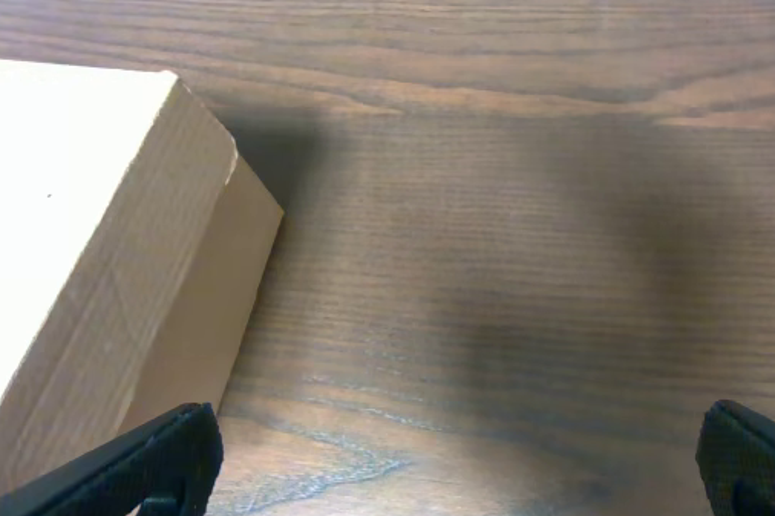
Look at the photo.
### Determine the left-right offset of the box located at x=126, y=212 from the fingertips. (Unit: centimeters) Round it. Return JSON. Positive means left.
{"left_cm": 10}

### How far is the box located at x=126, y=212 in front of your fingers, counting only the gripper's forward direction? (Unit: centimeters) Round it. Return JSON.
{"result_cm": 7}

